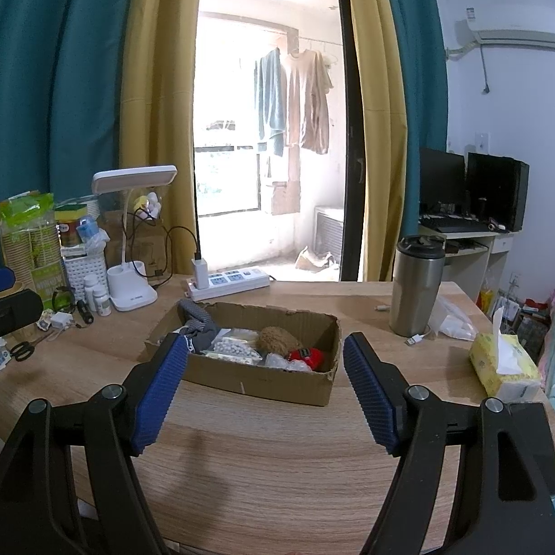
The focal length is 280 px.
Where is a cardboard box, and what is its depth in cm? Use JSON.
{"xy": [317, 330], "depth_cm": 41.5}
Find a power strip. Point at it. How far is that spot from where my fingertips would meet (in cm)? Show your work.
Where the fingertips would meet: at (267, 338), depth: about 12.9 cm
Power strip: at (247, 278), depth: about 64.4 cm
Forward = object depth - fingertip depth = 64.4 - 12.9 = 51.5 cm
Right of the fingertips: about -4.2 cm
Down from the fingertips: about 0.4 cm
Straight-line distance = sqrt(forward^2 + right^2 + down^2) = sqrt(51.5^2 + (-4.2)^2 + 0.4^2) = 51.7 cm
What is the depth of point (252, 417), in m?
0.309
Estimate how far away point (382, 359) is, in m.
0.392
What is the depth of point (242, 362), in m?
0.311
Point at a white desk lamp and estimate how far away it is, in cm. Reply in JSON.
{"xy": [131, 291], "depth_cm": 58.2}
